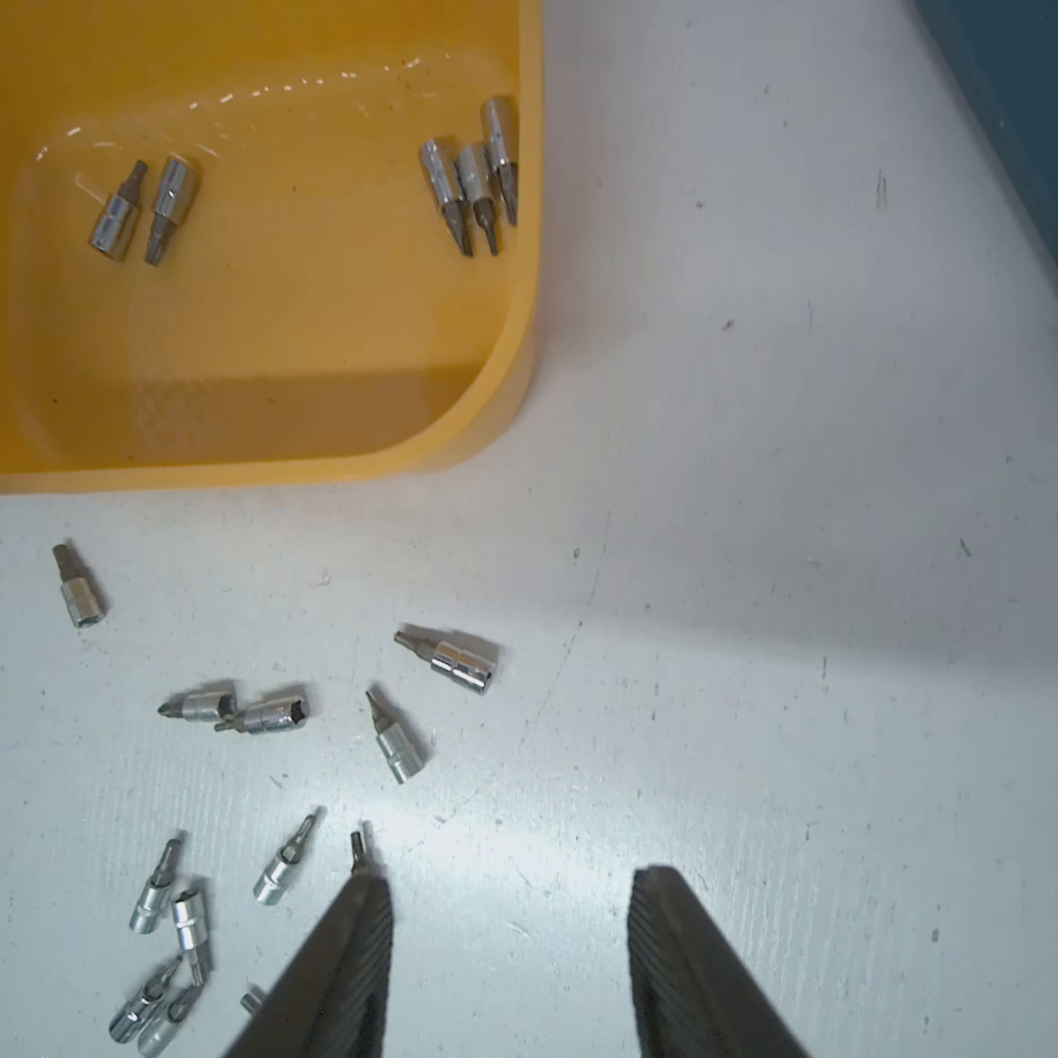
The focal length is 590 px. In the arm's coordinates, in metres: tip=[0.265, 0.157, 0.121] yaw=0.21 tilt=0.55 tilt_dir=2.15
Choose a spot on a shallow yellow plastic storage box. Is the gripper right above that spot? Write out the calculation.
Shallow yellow plastic storage box: at (316, 350)
Where the gripper would land: (538, 719)
Error right in the image ≈ -0.082 m
Error up in the image ≈ 0.124 m
Image right, in the arm's axes = (cos(yaw), sin(yaw)) = (cos(0.21), sin(0.21)) = (0.978, 0.208)
Image up, in the arm's axes = (-sin(yaw), cos(yaw)) = (-0.208, 0.978)
Move = error right × image right + error up × image up = -0.082 × (0.978, 0.208) + 0.124 × (-0.208, 0.978) = (-0.106, 0.104) m
Target = tip + move = (0.265, 0.157) + (-0.106, 0.104) = (0.159, 0.261) m
Length of the move = √((-0.106)² + 0.104²) = 0.148 m
Lined up (within 0.02 m)? 0.148 ≥ 0.02, so no
